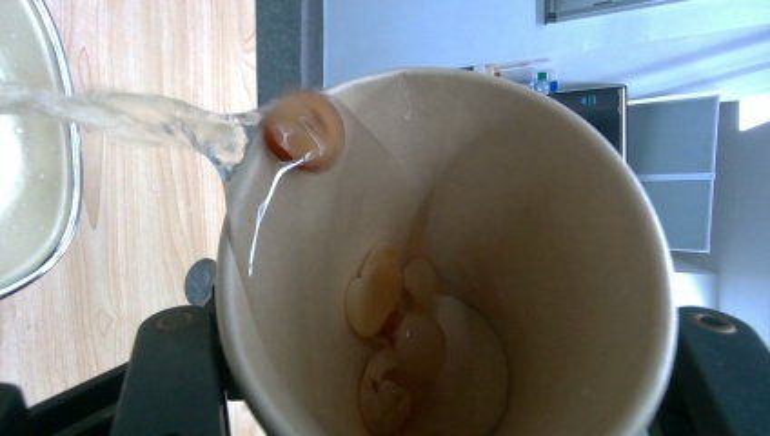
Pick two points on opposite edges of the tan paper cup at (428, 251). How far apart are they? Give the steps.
Real size ≈ 7.6 cm
Edges: (220, 250), (665, 253)
Apparent size = √((665 - 220)² + (253 - 250)²) = 445 px
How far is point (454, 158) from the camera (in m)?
0.103
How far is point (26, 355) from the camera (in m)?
0.259
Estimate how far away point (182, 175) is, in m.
0.370
